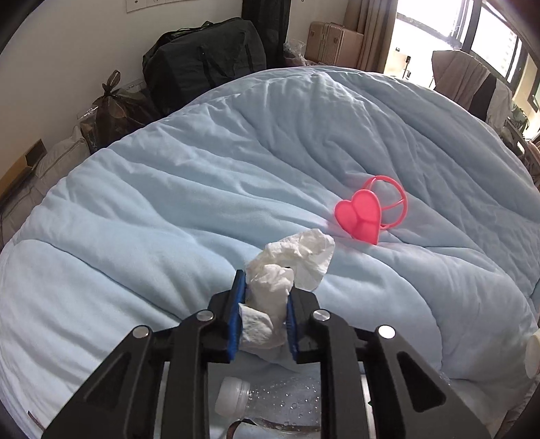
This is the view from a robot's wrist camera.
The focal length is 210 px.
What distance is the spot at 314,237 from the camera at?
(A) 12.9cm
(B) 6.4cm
A
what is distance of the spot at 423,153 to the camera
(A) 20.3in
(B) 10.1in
B
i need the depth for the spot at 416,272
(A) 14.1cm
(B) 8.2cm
A
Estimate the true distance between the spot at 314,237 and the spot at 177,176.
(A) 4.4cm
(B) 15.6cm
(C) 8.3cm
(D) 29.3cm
B
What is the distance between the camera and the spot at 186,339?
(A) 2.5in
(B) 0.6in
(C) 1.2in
A
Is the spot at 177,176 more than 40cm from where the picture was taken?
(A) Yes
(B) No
B
